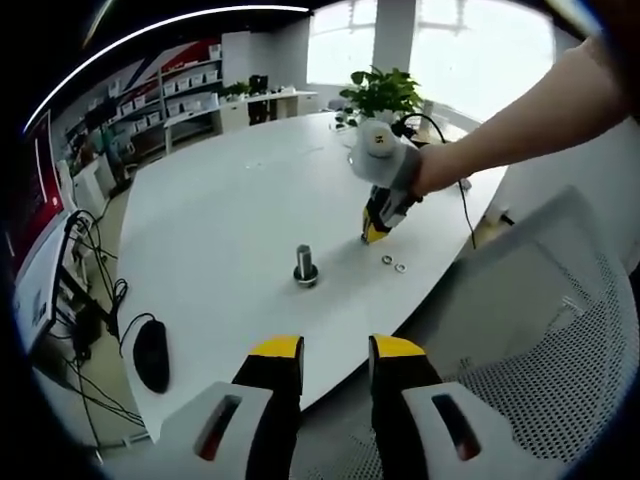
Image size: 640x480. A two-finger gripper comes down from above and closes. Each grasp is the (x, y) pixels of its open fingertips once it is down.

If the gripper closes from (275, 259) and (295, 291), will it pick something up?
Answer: No

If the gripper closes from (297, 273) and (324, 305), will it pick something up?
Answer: No

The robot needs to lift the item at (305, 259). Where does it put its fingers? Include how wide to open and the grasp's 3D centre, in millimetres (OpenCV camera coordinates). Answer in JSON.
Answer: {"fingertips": [[290, 261], [319, 268]], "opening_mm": 43, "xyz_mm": [-40, 31, 292]}

